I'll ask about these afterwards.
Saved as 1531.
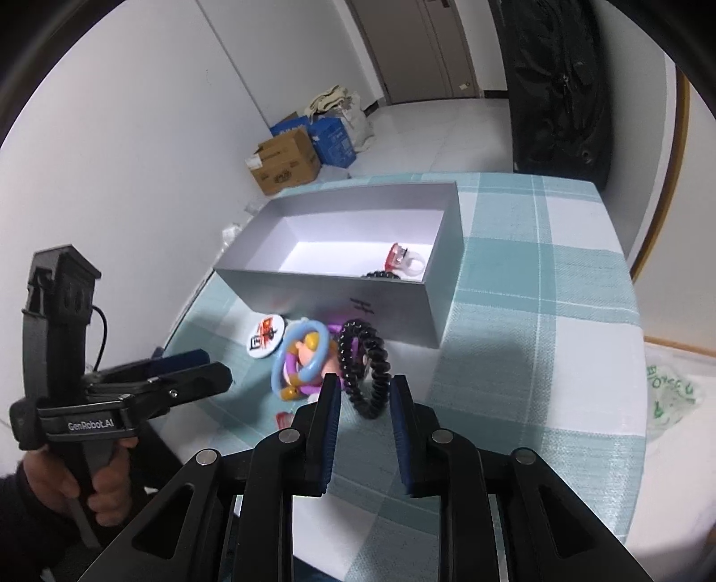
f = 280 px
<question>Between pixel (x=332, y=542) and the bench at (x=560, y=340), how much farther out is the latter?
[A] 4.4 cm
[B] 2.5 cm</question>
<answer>[B] 2.5 cm</answer>
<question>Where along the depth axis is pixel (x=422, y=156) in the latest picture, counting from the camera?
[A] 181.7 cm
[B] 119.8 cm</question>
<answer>[B] 119.8 cm</answer>
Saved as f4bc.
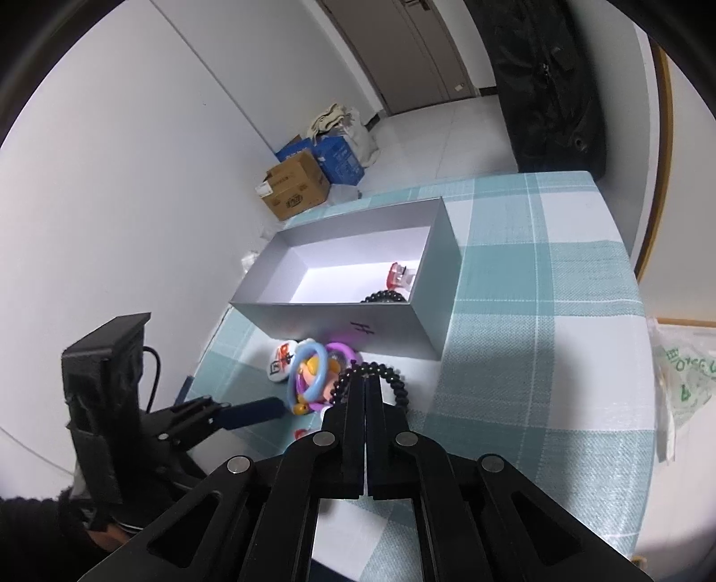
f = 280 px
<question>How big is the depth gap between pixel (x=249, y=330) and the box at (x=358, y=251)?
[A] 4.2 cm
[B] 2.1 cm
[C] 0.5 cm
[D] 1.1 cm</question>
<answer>[A] 4.2 cm</answer>
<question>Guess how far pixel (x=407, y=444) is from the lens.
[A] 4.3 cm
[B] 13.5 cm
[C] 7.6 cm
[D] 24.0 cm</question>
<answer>[C] 7.6 cm</answer>
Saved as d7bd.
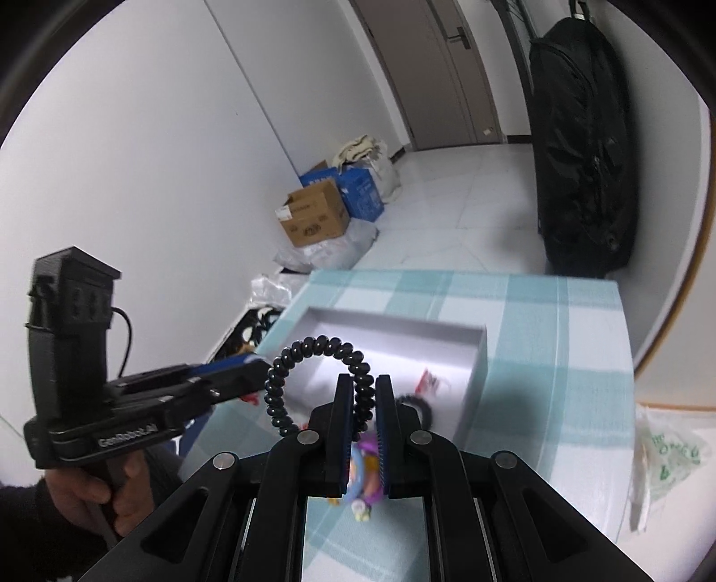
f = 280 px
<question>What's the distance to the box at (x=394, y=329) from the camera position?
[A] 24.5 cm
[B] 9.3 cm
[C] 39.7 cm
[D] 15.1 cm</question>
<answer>[A] 24.5 cm</answer>
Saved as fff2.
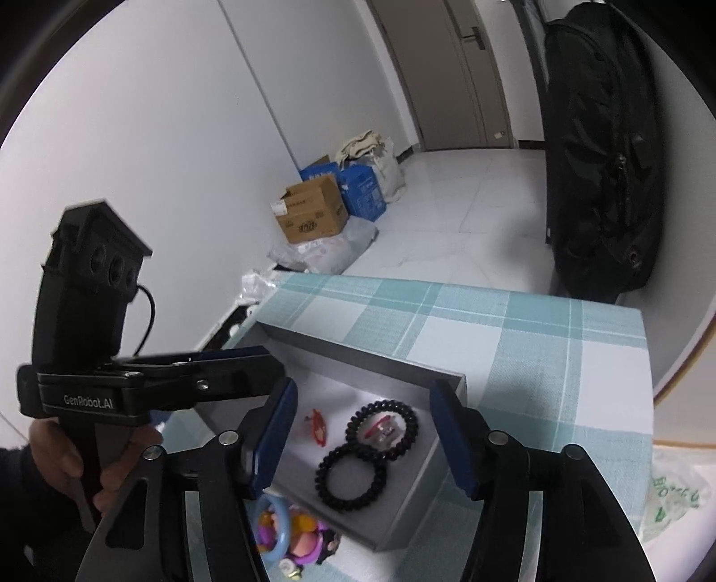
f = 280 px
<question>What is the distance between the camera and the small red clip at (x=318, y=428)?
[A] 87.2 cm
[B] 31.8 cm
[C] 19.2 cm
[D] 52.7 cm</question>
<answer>[C] 19.2 cm</answer>
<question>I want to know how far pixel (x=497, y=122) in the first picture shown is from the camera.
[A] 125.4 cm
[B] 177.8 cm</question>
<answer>[A] 125.4 cm</answer>
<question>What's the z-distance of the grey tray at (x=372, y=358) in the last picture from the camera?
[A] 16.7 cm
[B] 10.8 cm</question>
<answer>[A] 16.7 cm</answer>
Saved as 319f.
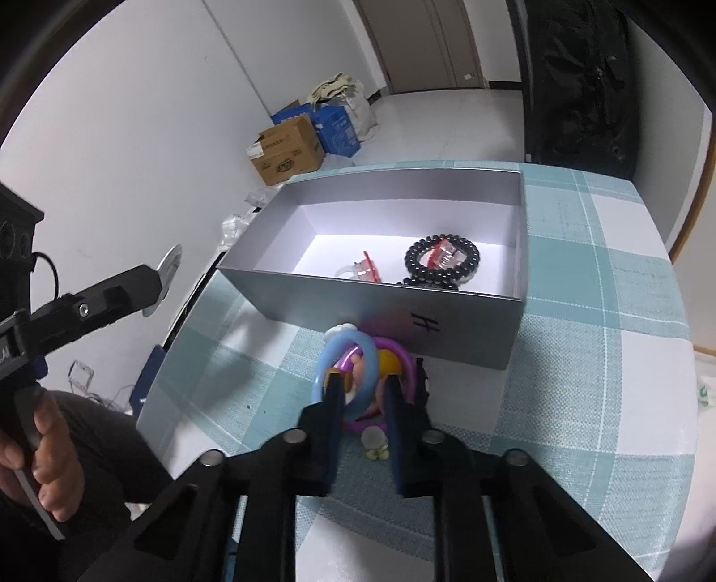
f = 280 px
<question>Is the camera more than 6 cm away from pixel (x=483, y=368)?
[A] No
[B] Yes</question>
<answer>[B] Yes</answer>
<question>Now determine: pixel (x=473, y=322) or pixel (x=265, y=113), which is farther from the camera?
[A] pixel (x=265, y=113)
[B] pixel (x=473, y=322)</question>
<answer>[A] pixel (x=265, y=113)</answer>
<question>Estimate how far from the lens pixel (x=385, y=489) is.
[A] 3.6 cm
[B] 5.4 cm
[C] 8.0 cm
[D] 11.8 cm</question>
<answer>[D] 11.8 cm</answer>
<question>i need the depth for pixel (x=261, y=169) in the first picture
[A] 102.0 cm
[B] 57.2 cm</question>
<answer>[A] 102.0 cm</answer>
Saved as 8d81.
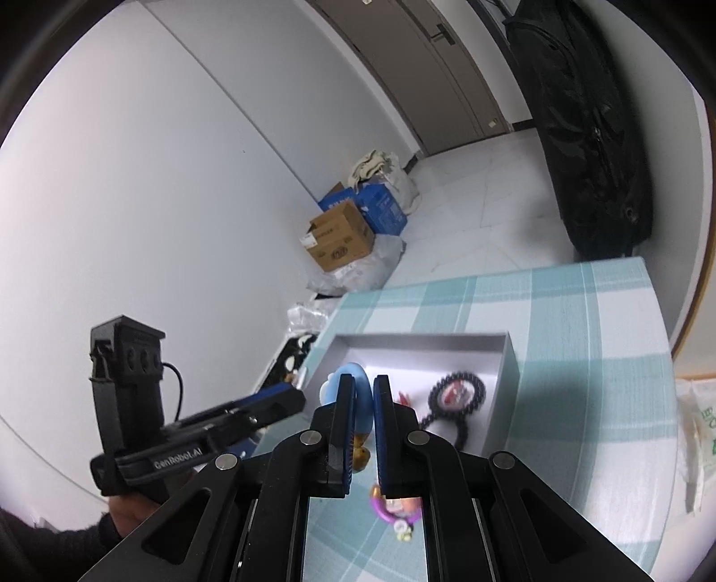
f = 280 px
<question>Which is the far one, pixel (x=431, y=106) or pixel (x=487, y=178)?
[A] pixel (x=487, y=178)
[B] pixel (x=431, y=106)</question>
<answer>[B] pixel (x=431, y=106)</answer>
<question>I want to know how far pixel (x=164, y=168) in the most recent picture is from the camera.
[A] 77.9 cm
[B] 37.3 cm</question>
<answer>[A] 77.9 cm</answer>
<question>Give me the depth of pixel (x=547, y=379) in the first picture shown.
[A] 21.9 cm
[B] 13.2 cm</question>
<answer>[B] 13.2 cm</answer>
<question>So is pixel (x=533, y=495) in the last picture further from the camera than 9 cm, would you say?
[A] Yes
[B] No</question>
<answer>[B] No</answer>
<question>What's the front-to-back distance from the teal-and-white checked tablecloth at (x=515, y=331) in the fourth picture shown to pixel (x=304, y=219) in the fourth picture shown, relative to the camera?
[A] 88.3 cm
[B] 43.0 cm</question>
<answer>[A] 88.3 cm</answer>
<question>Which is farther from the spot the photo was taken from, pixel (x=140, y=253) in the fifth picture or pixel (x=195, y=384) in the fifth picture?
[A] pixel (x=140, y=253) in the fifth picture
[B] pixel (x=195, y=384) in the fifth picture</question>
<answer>[A] pixel (x=140, y=253) in the fifth picture</answer>
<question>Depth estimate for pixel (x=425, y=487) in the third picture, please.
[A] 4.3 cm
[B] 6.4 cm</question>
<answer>[B] 6.4 cm</answer>
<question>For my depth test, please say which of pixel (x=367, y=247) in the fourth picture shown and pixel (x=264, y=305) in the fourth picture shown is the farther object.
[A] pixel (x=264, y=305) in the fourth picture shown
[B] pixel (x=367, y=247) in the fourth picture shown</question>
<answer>[B] pixel (x=367, y=247) in the fourth picture shown</answer>
